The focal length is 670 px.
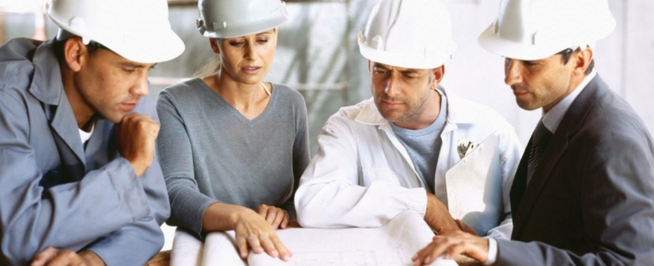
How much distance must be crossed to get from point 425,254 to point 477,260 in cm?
15

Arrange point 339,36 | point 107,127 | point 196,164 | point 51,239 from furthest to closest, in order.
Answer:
point 339,36 > point 196,164 > point 107,127 > point 51,239

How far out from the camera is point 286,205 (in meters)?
2.66

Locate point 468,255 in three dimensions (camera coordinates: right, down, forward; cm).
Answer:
(40, 35, 190)

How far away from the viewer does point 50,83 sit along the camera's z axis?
1.97m

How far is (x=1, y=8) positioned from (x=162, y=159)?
4275 mm

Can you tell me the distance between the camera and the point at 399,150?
260 centimetres

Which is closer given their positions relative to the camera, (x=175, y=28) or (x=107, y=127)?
(x=107, y=127)

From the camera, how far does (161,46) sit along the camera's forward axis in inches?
80.5

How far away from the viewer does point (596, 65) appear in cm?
480

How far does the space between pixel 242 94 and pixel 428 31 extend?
2.48 ft

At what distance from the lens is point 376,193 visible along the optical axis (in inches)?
91.9

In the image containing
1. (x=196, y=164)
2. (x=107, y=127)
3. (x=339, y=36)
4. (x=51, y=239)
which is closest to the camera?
(x=51, y=239)

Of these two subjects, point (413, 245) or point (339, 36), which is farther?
point (339, 36)

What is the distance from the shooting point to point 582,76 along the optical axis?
212cm

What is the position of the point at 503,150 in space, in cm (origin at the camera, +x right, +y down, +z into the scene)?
(69, 7, 262)

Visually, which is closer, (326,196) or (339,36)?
(326,196)

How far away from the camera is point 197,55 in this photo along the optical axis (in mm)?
5886

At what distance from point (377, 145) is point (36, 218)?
132cm

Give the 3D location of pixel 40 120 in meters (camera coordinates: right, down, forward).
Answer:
(-0.83, -0.04, 1.94)

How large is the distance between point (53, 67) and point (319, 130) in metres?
4.12

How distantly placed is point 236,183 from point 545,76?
1.20 metres

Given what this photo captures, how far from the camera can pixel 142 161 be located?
1.99 metres
